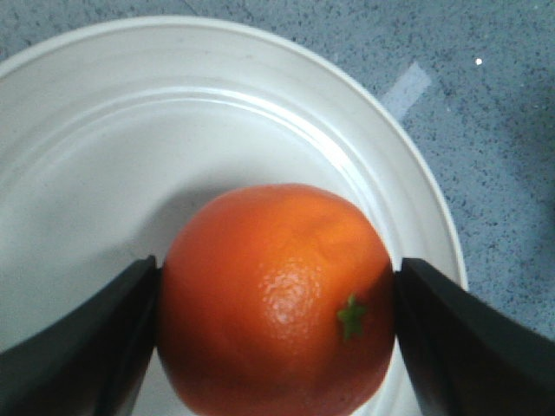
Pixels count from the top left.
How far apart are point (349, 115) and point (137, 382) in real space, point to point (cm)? They're about 13.1 cm apart.
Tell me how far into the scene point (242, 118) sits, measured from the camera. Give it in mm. Close to 184 mm.
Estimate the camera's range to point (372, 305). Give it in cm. The depth is 10.3 cm.
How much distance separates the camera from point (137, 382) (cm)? That's 10.1 cm.
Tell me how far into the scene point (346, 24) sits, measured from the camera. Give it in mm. Roughly 218 mm.
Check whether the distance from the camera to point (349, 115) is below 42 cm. Yes
